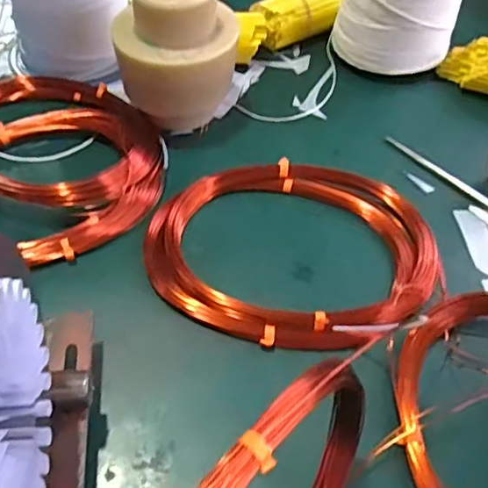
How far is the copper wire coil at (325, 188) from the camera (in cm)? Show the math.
Edges: (148, 224), (433, 290)
True span ≈ 22.8 cm
Apparent span = √((433 − 148)² + (290 − 224)²) = 293 px
Focal length ≈ 560 px
Distance from the camera = focal length × true span / apparent span = 560 × 22.8 / 293 = 43.6 cm
